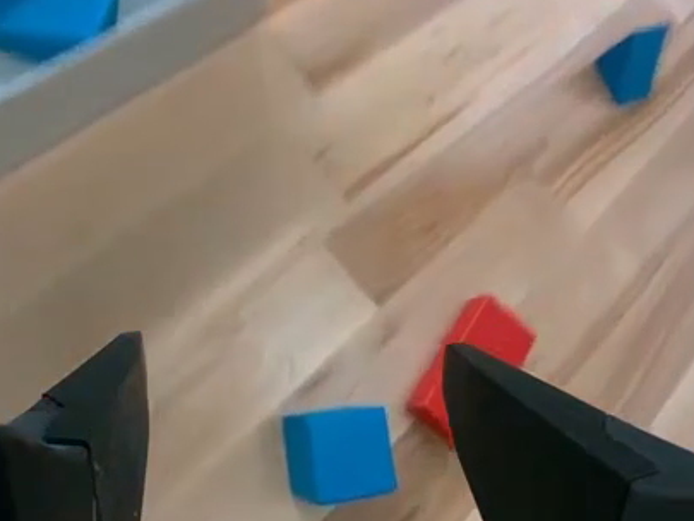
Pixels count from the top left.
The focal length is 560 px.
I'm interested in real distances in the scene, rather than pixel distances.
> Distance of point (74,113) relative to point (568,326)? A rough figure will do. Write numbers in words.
Twenty-four centimetres
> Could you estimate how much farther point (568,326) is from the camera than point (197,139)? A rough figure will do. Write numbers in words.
Five centimetres
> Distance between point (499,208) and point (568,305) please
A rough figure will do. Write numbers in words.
Six centimetres
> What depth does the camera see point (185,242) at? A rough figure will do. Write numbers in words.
Twenty-two centimetres
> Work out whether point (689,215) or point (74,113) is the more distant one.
Point (689,215)
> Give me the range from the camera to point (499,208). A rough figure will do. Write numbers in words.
Twenty-eight centimetres
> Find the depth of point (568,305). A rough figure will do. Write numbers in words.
Twenty-eight centimetres
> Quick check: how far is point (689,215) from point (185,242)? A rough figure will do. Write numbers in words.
Twenty-eight centimetres
